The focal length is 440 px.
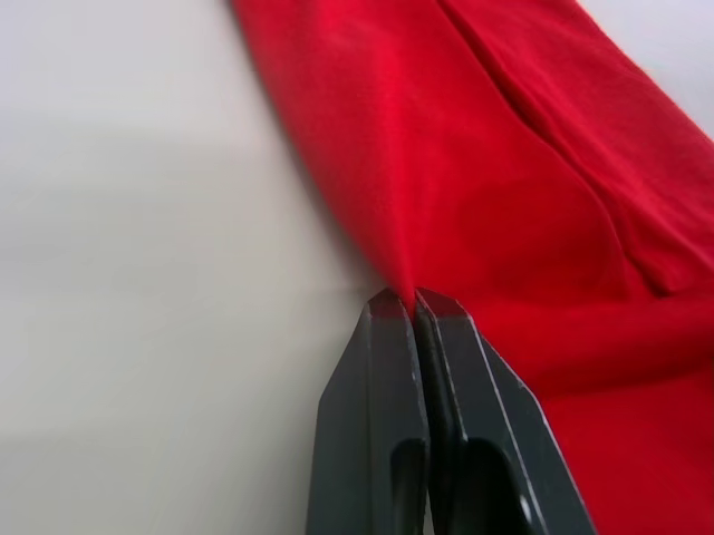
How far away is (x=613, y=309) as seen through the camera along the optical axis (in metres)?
0.107

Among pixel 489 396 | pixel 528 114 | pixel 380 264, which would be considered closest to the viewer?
pixel 489 396

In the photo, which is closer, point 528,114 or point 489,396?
point 489,396

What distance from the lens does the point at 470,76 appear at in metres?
0.143

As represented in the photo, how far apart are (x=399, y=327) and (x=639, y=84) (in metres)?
0.162

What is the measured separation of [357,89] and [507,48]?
78mm

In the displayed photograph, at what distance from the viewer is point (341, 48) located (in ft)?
0.411

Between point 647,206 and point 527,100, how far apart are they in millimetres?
49

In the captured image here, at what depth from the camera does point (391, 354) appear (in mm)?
66

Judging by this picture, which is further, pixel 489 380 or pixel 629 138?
pixel 629 138

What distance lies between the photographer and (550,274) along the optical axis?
4.29 inches

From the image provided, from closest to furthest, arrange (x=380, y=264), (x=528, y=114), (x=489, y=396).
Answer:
(x=489, y=396) → (x=380, y=264) → (x=528, y=114)

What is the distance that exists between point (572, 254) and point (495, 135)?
0.138ft

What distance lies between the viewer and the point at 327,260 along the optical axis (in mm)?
105

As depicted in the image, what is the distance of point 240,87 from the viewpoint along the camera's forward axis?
12.5 centimetres

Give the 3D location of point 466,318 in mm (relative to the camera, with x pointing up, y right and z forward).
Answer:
(-9, 19, 74)

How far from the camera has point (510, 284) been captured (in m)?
0.105

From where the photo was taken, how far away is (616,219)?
0.124m

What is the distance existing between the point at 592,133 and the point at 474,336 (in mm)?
114

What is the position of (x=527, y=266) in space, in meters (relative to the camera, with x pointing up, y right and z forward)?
(0.000, 0.042, 0.107)

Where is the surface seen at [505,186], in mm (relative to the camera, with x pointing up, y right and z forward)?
(22, 40, 118)

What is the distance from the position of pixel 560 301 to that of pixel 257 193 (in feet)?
0.260
